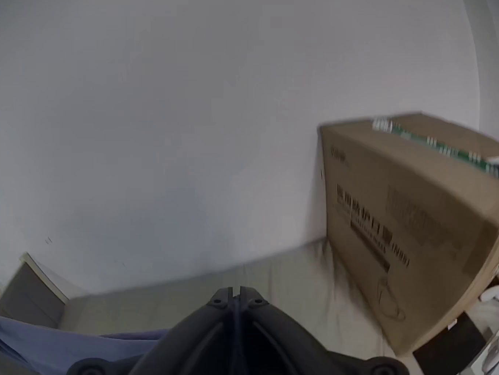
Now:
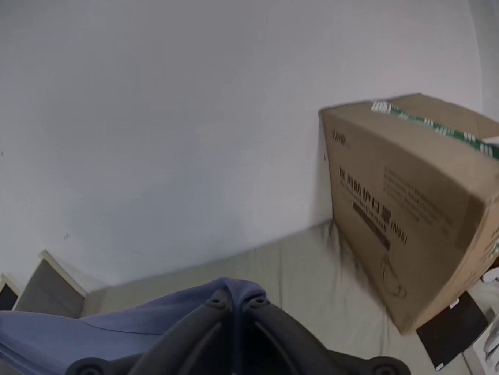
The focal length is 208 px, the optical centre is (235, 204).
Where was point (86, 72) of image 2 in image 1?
[81, 68]
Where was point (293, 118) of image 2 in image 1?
[292, 131]
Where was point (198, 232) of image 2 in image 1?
[185, 245]
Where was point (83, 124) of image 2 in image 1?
[73, 122]
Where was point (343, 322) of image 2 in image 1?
[336, 346]
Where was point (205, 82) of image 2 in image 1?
[203, 88]
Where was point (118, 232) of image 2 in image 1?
[102, 239]
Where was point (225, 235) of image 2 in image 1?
[214, 250]
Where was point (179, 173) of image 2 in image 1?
[169, 182]
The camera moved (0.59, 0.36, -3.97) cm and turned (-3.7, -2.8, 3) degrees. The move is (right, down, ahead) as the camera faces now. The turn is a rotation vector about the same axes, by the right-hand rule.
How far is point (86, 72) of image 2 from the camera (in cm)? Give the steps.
Match in image 1: (81, 68)
Lens distortion: too large to triangulate
Estimated depth: about 49.4 cm
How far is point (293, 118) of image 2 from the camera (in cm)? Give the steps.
Match in image 1: (292, 131)
Lens distortion: too large to triangulate
Estimated depth: about 66.8 cm
